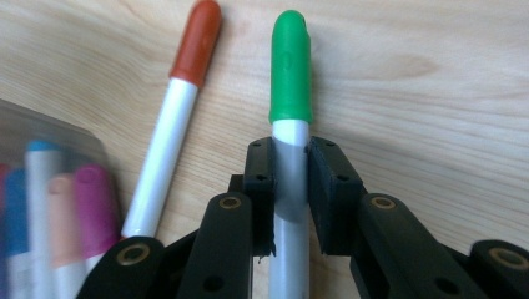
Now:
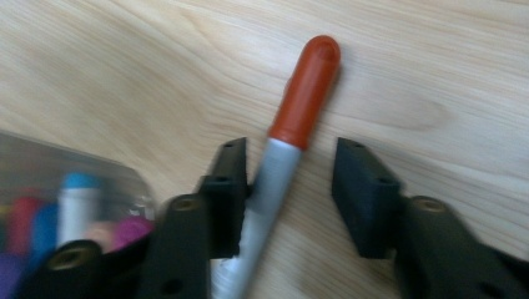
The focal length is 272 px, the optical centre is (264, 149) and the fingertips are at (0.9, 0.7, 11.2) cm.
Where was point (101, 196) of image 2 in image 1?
[62, 156]
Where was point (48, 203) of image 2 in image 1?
[17, 168]
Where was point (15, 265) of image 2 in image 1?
out of view
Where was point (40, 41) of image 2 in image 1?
out of view
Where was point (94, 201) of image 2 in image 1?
[56, 160]
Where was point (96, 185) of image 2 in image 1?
[57, 148]
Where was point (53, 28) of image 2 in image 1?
[5, 29]
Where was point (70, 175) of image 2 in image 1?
[33, 141]
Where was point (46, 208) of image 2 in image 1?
[16, 172]
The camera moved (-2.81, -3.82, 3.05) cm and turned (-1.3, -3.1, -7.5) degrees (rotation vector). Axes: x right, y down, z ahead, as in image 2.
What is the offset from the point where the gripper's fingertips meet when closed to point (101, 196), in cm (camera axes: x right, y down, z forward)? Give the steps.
In image 1: (62, 156)
Lens distortion: small
Corrected for the turn = (62, 156) rotated by (1.3, 3.1, 7.5) degrees = (85, 125)
Disparity in y = 125 - 196 = -71 px
Pixels from centre = 125 - 149 = -24 px
Depth = (focal length * move down - pixels from centre * move ahead) / disparity = (272 * (-3.82) - (-24) * 3.05) / (-71) = (-1039.04 - (-73.2)) / (-71) = -965.84 / (-71) = 13.6 cm
Right of the camera = (x - centre x) * depth / focal length = (101 - 264) * 13.6 / 272 = -8.1 cm
Down from the camera = (y - centre y) * depth / focal length = (196 - 149) * 13.6 / 272 = 2.3 cm
Offset = (right, down, depth) - fingertips = (-8.1, 2.3, 13.6) - (0.9, 0.7, 11.2) = (-9.0, 1.6, 2.4) cm
Is that point where the fingertips would close? no
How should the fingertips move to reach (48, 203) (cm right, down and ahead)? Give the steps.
In image 1: (17, 168)
Lens distortion: small
Corrected for the turn = (17, 168) rotated by (1.3, 3.1, 7.5) degrees = (43, 131)
Disparity in y = 131 - 203 = -72 px
Pixels from centre = 131 - 149 = -18 px
Depth = (focal length * move down - pixels from centre * move ahead) / disparity = (272 * (-3.82) - (-18) * 3.05) / (-72) = (-1039.04 - (-54.9)) / (-72) = -984.14 / (-72) = 13.7 cm
Right of the camera = (x - centre x) * depth / focal length = (48 - 264) * 13.7 / 272 = -10.9 cm
Down from the camera = (y - centre y) * depth / focal length = (203 - 149) * 13.7 / 272 = 2.7 cm
Offset = (right, down, depth) - fingertips = (-10.9, 2.7, 13.7) - (0.9, 0.7, 11.2) = (-11.8, 2.0, 2.5) cm
Is that point where the fingertips would close? no
